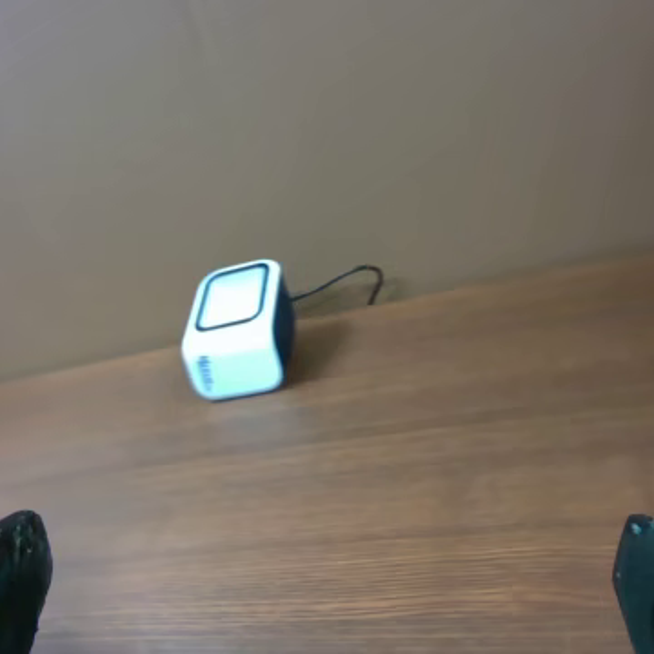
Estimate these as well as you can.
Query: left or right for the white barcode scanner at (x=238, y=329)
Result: left
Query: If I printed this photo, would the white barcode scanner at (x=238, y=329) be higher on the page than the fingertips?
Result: yes
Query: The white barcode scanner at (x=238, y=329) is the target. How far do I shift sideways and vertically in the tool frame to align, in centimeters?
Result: left: 8.7 and down: 15.3
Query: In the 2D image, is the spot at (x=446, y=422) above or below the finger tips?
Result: above
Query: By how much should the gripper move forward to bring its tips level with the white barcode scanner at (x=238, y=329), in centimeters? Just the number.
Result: 41.0
